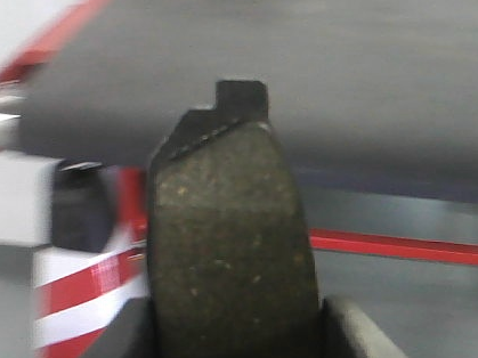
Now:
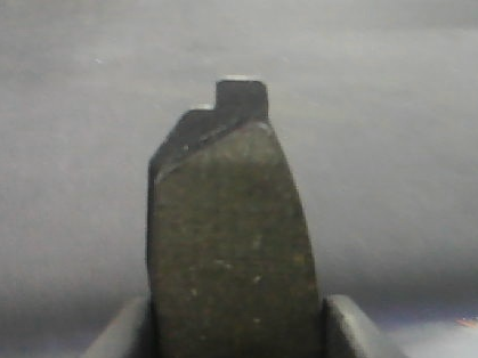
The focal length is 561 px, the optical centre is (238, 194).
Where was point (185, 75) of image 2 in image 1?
[371, 28]
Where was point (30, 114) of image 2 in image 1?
[256, 40]
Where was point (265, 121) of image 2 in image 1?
on the gripper
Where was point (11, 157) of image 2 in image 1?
[247, 64]
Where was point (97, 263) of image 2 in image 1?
[311, 129]
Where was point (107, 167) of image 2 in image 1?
[315, 77]
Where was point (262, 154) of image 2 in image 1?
moved
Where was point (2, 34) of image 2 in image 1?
out of view
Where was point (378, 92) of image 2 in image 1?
out of view
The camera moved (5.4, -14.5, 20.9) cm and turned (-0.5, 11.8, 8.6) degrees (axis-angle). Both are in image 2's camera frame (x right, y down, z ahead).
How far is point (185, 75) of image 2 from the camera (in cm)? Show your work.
Same point in image 1: (371, 28)
Lens distortion: small
Without the rotation = (371, 28) rotated by (0.5, -11.8, -8.6) degrees = (228, 17)
Disparity in y = 17 - 75 = -58 px
Pixels from centre = 17 - 194 = -177 px
Depth = (focal length * move down - pixels from centre * move ahead) / disparity = (561 * (-14.5) - (-177) * 20.9) / (-58) = (-8134.5 - (-3699.3)) / (-58) = -4435.2 / (-58) = 76.5 cm
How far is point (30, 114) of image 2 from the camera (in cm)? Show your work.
Same point in image 1: (256, 40)
Lens distortion: small
Without the rotation = (256, 40) rotated by (0.5, -11.8, -8.6) degrees = (115, 40)
Disparity in x = 115 - 30 = 85 px
Pixels from centre = 115 - 238 = -123 px
Depth = (focal length * move right - pixels from centre * move ahead) / disparity = (561 * 5.4 - (-123) * 20.9) / 85 = (3029.4 - (-2570.7)) / 85 = 5600.1 / 85 = 65.9 cm
